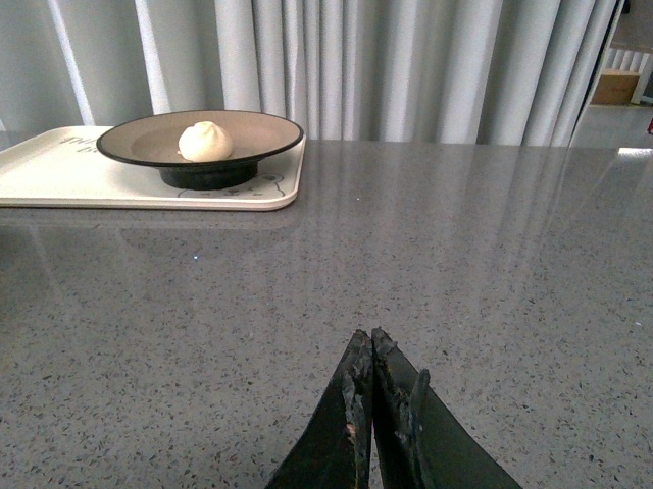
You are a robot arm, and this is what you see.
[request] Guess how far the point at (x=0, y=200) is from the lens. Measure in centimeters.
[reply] 40.7
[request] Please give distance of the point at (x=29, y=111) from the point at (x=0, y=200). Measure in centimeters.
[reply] 35.4
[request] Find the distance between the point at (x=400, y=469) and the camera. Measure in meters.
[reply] 0.064
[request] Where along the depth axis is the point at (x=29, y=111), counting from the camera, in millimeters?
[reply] 666
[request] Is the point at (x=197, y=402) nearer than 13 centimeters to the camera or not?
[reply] No
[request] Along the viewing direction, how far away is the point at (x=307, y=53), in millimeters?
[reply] 584
